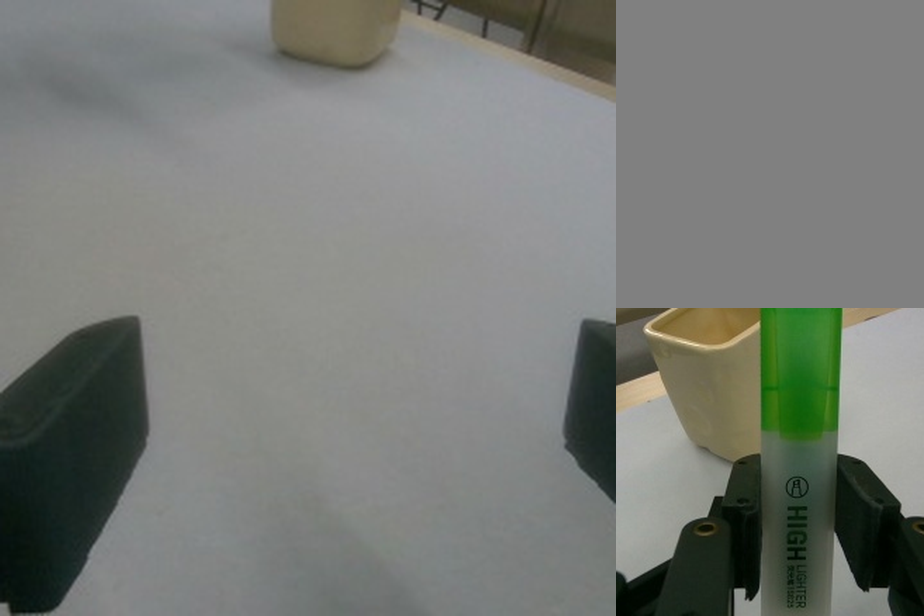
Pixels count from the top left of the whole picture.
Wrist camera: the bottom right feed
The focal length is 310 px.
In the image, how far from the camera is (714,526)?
72mm

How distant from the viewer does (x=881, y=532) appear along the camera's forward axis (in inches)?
2.90

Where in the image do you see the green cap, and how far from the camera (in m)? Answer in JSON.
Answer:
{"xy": [802, 360], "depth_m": 0.079}

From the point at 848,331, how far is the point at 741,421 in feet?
0.89

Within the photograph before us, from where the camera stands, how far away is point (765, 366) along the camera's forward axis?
8.2 centimetres

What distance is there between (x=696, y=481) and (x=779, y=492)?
0.19 metres

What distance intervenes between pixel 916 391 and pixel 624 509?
30.3 centimetres

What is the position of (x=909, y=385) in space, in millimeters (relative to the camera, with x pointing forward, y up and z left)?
(324, 81, -149)

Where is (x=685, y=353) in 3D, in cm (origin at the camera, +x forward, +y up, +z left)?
(19.4, 6.9, 5.4)

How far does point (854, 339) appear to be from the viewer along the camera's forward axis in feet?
1.30

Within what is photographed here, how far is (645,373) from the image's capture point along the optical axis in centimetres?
180.4

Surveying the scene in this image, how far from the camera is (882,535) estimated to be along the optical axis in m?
0.07

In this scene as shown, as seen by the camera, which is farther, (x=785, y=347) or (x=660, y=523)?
(x=660, y=523)

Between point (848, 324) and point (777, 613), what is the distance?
18.68 inches

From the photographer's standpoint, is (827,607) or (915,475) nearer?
(827,607)

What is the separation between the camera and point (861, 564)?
78mm

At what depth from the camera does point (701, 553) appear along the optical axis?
63 mm

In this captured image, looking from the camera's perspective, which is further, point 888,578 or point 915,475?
point 915,475
